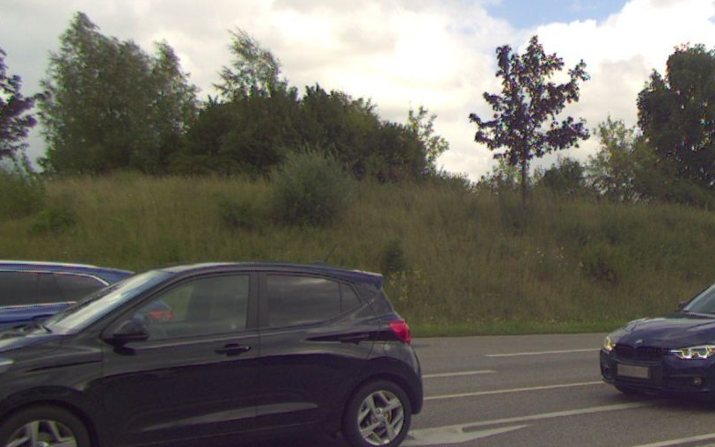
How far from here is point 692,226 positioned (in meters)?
31.9

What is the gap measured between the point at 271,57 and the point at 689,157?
20.2 metres

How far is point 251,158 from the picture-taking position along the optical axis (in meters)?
36.4

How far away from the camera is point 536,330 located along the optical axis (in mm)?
18927

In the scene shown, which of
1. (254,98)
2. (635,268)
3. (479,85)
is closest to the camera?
(635,268)

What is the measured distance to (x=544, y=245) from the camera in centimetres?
2746

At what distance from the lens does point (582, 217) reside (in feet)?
100

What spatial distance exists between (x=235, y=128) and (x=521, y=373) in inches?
1087

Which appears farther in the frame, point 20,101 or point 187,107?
point 187,107

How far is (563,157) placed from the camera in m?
38.7

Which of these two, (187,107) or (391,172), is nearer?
(391,172)

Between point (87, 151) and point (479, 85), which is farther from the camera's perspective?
point (87, 151)

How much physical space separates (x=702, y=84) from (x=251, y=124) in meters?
21.1

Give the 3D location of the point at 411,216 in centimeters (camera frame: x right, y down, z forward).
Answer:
(180, -23, 2850)

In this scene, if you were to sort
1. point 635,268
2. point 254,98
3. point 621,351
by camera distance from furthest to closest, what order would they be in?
point 254,98 > point 635,268 > point 621,351

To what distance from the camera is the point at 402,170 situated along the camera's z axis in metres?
36.1

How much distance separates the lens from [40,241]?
2587 cm

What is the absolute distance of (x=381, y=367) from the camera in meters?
7.28

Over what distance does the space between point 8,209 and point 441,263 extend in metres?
13.6

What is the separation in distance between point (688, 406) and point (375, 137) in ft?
97.2

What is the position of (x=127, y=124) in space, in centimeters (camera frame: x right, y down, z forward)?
(-1060, -444, 4334)

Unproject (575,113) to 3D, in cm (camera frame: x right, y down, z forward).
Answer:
(735, -357, 2855)

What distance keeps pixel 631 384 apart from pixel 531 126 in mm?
21123
